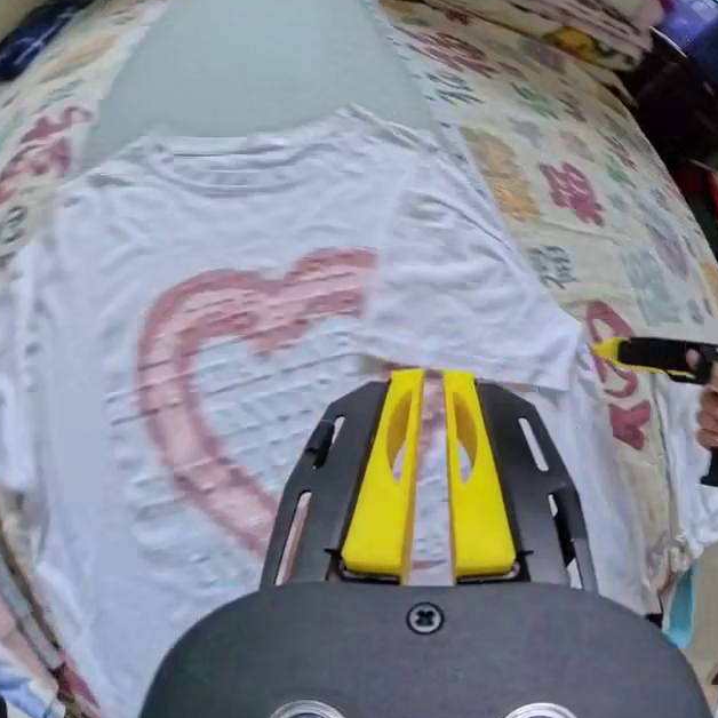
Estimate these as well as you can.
Depth estimate for the point at (527,311), please. No need to be exact.
=> ~325 mm
Is the gap between the camera and the point at (603,329) smaller than 890 mm?
=> yes
Estimate the camera's range to the point at (677,576). No need to be exact.
=> ~274 mm
Compare the depth of the point at (449,154) and the point at (324,263). Which is farther?
=> the point at (449,154)
Find the depth of the point at (625,413). No need to be exact.
=> ~337 mm
Not the pixel distance, the real one: how far is the point at (449,154) from the point at (677,576)? No need to be exact.
=> ~773 mm
Find the depth of the point at (225,143). No need to be exact.
=> ~315 mm
Any idea how far the point at (603,329) is from the point at (324,263)? No need to be exact.
=> ~384 mm
